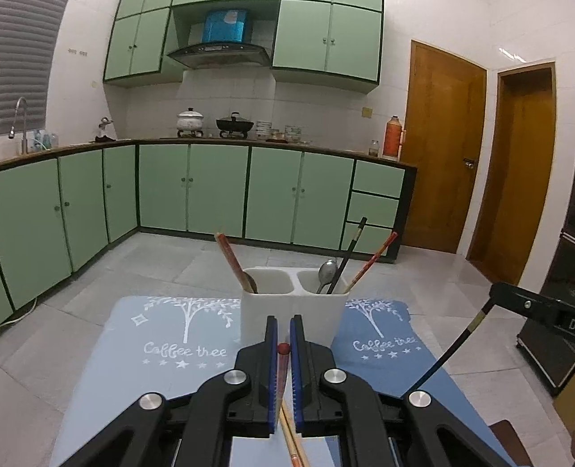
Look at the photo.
How far off is the metal spoon at (328, 273) from whoever took this picture? Use a full sentence. The distance between the camera and the metal spoon at (328, 273) comes out to 16.2 in.
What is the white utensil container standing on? A blue patterned mat
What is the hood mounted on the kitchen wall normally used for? It draws away smoke, steam and smells from cooking.
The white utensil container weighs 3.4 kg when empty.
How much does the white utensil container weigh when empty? 3.4 kg
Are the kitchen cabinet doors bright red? No, they are green
What's the depth of the light blue mat at (149, 373) in this frame? Use a full sentence. The distance between the camera and the light blue mat at (149, 373) comes out to 12.2 in.
Checking: how far is point (466, 239) from my camera right now? Use a full sentence. From the viewpoint of this photo, point (466, 239) is 95.5 in away.
what depth is the red-brown chopstick at (232, 259) at
Use a full sentence. The distance between the camera and the red-brown chopstick at (232, 259) comes out to 11.5 in.
